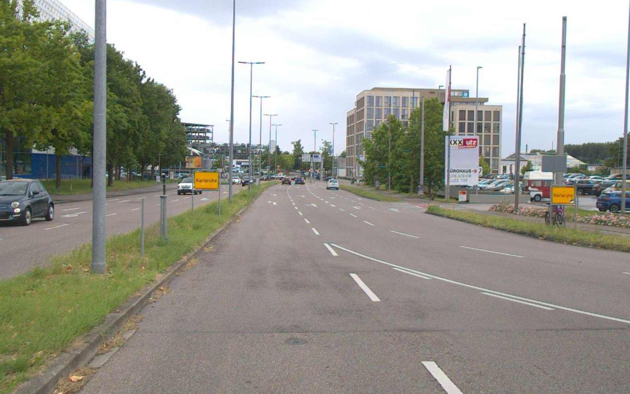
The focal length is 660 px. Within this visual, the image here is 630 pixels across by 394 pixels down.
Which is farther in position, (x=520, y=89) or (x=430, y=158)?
(x=430, y=158)

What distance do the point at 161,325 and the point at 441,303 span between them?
3865mm

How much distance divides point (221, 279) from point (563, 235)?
51.9ft

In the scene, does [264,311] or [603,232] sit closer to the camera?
[264,311]

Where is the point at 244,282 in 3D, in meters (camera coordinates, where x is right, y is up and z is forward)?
(-1.15, -1.31, 10.57)

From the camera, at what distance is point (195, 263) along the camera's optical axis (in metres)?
12.4

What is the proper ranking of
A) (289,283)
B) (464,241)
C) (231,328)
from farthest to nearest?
(464,241), (289,283), (231,328)

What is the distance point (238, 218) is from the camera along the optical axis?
2663 centimetres

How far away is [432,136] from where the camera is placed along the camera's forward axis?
2638 inches

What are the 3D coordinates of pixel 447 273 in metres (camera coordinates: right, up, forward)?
(2.50, -1.38, 12.46)

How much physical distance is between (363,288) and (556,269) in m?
5.59

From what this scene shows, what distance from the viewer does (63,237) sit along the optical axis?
17.2 meters

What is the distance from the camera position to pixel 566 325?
306 inches

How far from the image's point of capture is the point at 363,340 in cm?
679

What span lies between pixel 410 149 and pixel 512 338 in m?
64.8

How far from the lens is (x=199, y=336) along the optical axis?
22.3ft

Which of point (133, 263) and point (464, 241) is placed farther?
point (464, 241)

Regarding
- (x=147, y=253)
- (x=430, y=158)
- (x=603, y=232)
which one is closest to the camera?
(x=147, y=253)

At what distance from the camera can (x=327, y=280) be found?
1094 centimetres

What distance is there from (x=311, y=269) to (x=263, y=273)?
4.07 ft

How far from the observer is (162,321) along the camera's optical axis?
7504 millimetres

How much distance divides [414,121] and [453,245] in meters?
52.4

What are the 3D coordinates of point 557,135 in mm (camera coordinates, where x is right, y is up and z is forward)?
(12318, 2956, 33648)
